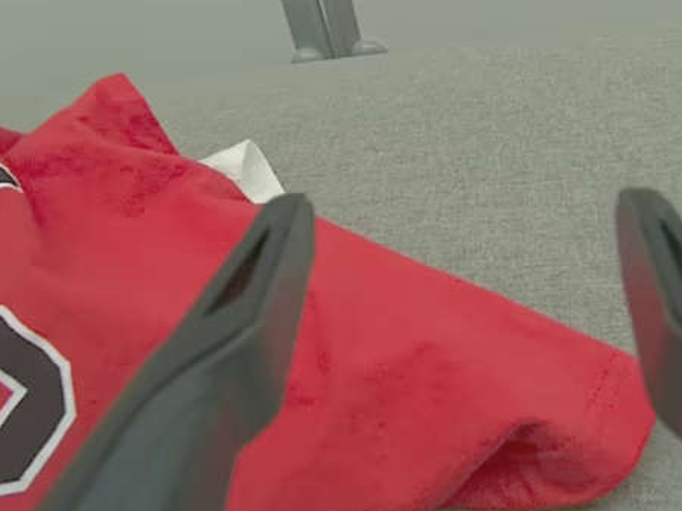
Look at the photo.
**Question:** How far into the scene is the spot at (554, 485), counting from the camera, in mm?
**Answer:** 198 millimetres

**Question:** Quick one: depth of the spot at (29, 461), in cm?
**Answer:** 22.0 centimetres

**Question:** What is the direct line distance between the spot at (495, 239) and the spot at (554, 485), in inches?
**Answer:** 4.2 inches

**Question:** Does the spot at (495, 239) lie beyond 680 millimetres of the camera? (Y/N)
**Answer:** N

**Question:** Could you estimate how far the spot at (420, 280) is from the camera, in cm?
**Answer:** 24.0 centimetres

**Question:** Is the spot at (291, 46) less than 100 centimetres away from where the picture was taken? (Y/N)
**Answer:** Y

